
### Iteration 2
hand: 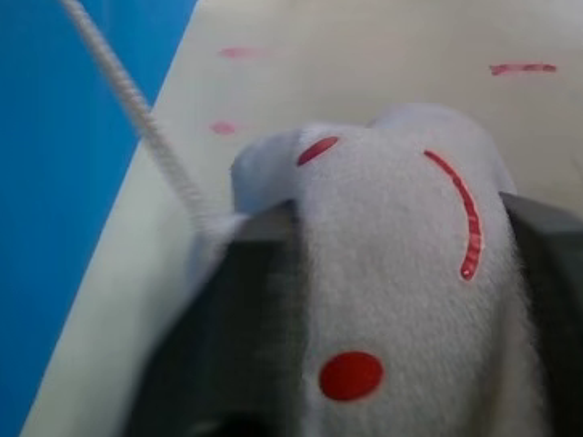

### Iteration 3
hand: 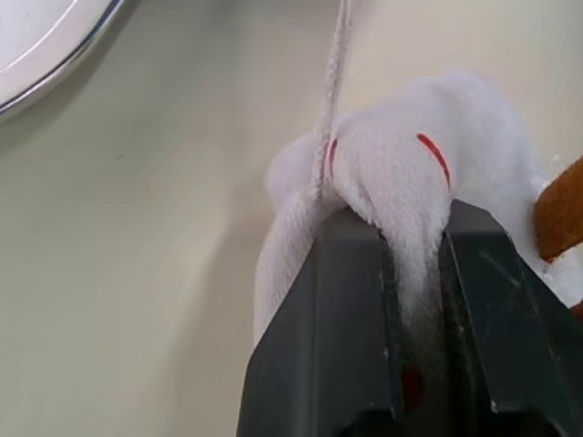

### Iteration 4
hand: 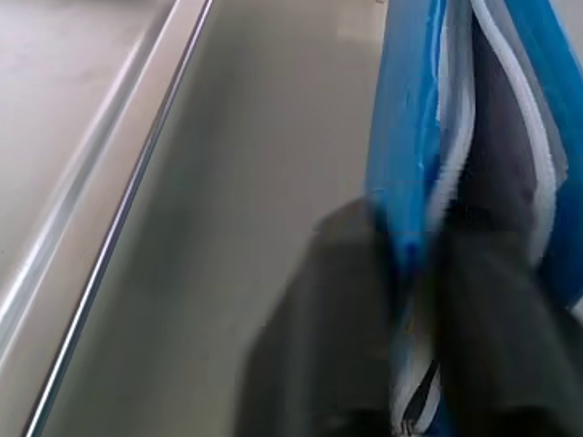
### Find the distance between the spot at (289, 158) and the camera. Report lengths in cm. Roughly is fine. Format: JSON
{"value_cm": 20}

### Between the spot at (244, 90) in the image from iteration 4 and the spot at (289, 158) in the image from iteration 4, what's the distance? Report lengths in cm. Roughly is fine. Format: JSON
{"value_cm": 4}

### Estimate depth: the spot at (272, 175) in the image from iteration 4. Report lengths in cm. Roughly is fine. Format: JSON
{"value_cm": 19}

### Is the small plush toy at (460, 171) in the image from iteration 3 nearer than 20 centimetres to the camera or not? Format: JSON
{"value": true}

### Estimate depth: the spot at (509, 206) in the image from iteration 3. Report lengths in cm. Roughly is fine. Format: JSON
{"value_cm": 10}

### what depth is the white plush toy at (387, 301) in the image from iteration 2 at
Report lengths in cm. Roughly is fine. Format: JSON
{"value_cm": 8}

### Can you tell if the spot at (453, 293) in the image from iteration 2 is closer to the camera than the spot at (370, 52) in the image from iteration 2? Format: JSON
{"value": true}

